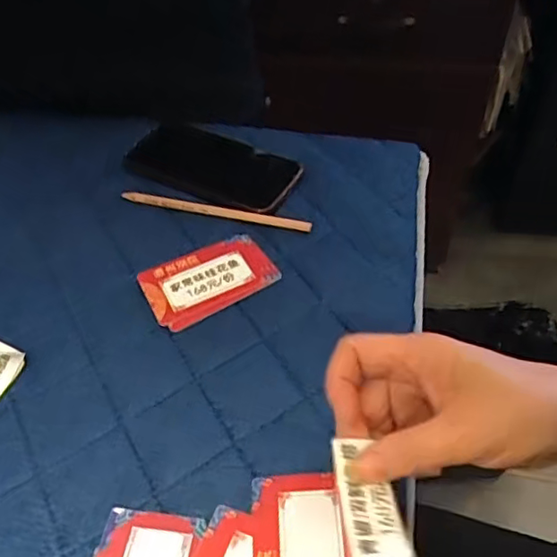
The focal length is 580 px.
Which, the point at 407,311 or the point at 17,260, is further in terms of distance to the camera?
the point at 17,260

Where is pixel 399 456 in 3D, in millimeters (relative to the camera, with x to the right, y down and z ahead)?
(55, 81, 264)

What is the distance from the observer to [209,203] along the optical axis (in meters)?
0.488

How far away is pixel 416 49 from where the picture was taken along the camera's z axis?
1081 millimetres

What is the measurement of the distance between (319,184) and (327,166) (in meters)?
0.028

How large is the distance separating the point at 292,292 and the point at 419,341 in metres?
0.149

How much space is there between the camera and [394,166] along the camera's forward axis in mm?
531

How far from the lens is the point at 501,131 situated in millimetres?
1330

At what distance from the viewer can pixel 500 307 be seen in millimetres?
1002

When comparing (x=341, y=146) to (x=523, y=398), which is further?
(x=341, y=146)

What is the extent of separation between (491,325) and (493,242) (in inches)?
25.11

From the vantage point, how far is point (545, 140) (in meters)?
1.355

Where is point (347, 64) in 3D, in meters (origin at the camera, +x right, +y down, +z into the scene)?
(0.134, -0.413, 1.120)

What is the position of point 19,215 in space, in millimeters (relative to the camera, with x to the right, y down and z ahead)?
(-221, -54, 493)

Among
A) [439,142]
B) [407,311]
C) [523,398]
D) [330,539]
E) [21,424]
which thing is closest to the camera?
[523,398]

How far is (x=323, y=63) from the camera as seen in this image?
1.103 m

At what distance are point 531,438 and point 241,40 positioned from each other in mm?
517

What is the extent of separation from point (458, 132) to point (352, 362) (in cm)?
116.9

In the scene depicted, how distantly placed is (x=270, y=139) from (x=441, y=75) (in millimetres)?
744

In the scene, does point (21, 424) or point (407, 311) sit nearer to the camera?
point (21, 424)

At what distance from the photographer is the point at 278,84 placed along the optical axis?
112.1cm

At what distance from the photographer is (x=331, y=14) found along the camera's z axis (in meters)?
1.018

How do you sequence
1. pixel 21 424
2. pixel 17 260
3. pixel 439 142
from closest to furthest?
pixel 21 424 → pixel 17 260 → pixel 439 142
